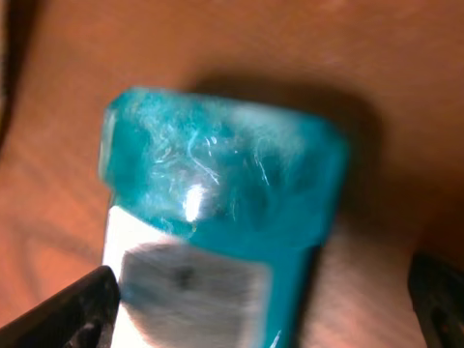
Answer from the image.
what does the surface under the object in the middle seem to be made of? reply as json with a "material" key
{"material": "wood"}
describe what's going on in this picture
a shiny, rounded item lies on a reddish-brown surface, with a teal part at the top and side and a white and grey area lower down. dark gripper tips poke in at the lower left and right on either side of it. the shot is close up and quite blurry.
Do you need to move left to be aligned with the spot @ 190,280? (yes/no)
Yes
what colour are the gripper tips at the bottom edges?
they're black or very dark grey.
